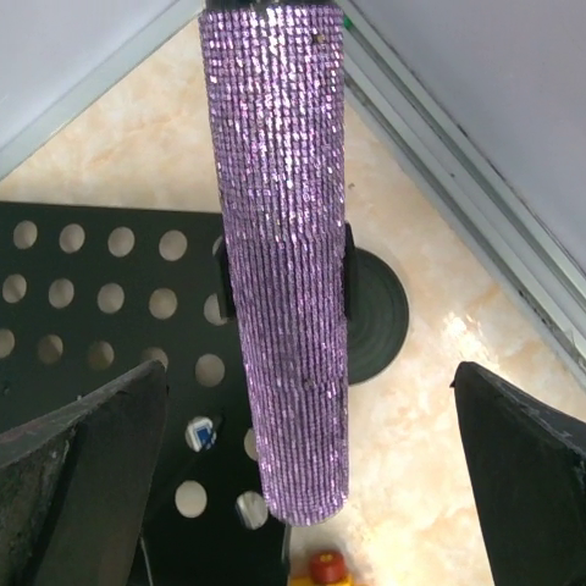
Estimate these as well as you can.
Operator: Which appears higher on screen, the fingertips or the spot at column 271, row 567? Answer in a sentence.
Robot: The fingertips are higher in the photo.
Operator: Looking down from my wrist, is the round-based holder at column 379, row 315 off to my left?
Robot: no
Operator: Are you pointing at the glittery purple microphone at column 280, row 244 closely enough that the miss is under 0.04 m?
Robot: yes
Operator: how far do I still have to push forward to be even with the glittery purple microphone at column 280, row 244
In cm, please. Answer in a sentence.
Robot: The forward distance from the fingertips along the gripper's pointing direction to the glittery purple microphone at column 280, row 244 is 3.2 cm.
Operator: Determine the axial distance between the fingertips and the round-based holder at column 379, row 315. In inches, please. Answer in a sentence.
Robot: In the pointing direction, the distance still to close between the jaws and the round-based holder at column 379, row 315 is 6.5 in.
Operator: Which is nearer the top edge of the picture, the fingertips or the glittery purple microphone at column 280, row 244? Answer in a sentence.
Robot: The glittery purple microphone at column 280, row 244 is nearer the top of the picture than the fingertips.
